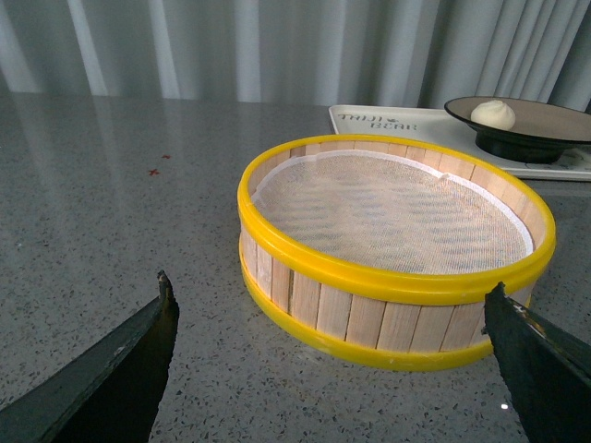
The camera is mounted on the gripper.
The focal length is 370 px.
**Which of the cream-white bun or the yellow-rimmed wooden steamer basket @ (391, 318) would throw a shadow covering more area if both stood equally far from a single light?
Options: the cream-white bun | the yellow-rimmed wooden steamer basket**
the yellow-rimmed wooden steamer basket

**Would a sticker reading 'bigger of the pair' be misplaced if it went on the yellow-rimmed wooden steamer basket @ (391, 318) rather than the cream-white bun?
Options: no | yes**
no

